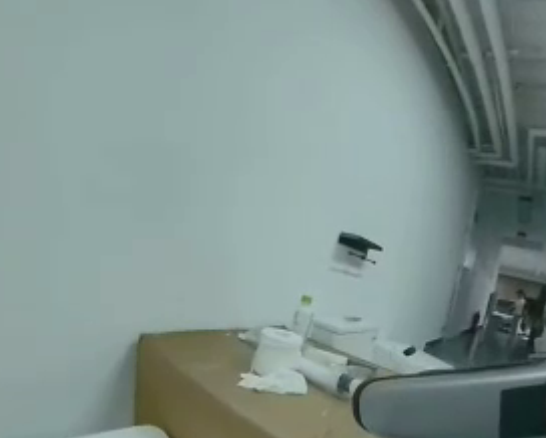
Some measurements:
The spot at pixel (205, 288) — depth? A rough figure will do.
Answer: 894 millimeters.
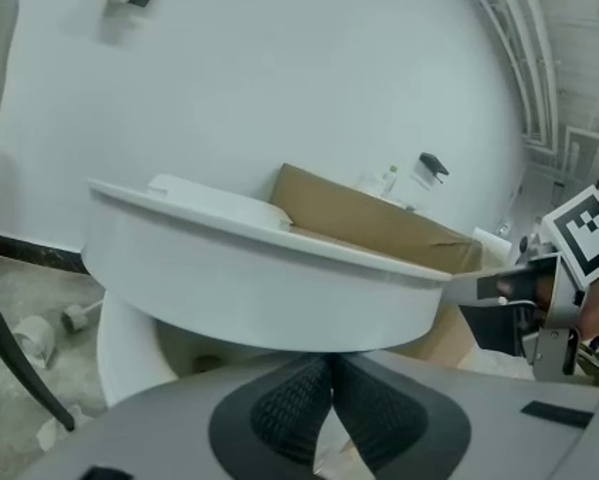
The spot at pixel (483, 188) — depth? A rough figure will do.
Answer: 1790 millimeters.
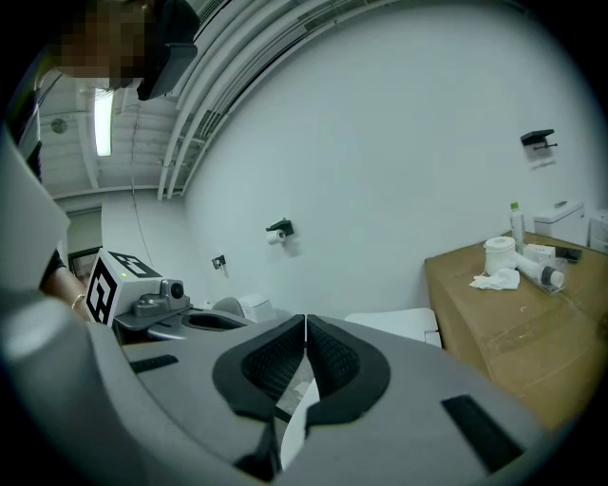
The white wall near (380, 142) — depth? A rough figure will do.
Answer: 605 millimeters.
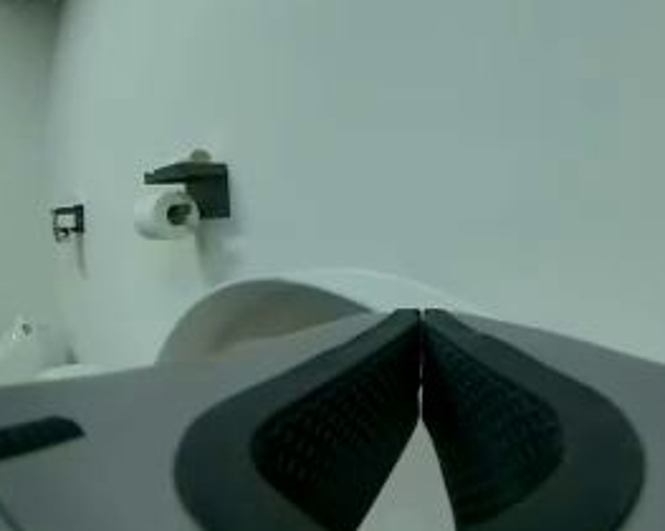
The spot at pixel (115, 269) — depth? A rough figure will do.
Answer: 1218 millimeters.
